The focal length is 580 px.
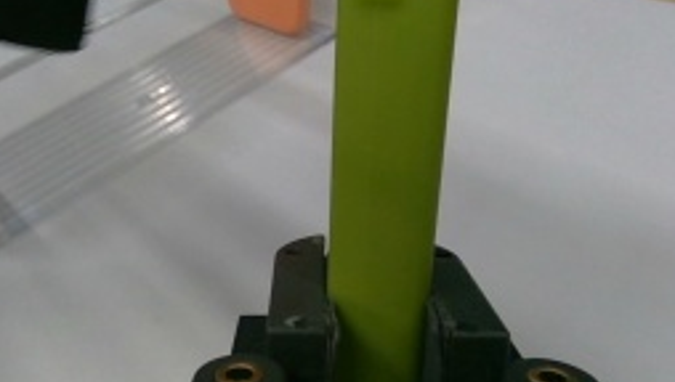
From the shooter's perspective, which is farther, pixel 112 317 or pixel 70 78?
pixel 70 78

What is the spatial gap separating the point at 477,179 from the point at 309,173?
7.7cm

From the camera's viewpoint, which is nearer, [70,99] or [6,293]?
[6,293]

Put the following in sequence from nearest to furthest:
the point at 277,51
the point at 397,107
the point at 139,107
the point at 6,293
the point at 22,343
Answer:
the point at 397,107 < the point at 22,343 < the point at 6,293 < the point at 139,107 < the point at 277,51

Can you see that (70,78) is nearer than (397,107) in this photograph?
No

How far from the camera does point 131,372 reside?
205mm

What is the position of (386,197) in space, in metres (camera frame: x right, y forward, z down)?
(0.007, 0.079, 0.001)

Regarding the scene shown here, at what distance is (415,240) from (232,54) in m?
0.32

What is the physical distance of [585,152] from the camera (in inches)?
10.35

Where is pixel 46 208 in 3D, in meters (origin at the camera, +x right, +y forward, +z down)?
(-0.146, 0.282, 0.009)

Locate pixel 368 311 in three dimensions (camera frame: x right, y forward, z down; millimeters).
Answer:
(4, 83, 18)

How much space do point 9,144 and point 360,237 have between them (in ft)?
1.04

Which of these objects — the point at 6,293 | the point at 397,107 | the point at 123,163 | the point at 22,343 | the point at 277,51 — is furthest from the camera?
the point at 277,51

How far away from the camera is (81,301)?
0.771 ft

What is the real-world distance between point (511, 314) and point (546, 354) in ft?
0.06

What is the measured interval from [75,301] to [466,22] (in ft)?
0.90

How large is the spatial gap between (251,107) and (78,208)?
0.357ft

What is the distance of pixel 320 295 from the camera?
83 mm

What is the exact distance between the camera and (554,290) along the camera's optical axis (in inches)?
8.21

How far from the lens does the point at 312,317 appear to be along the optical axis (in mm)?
76

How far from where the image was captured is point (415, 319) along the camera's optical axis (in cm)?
8.3

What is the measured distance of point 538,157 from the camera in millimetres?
264

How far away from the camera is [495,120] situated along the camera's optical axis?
0.948ft
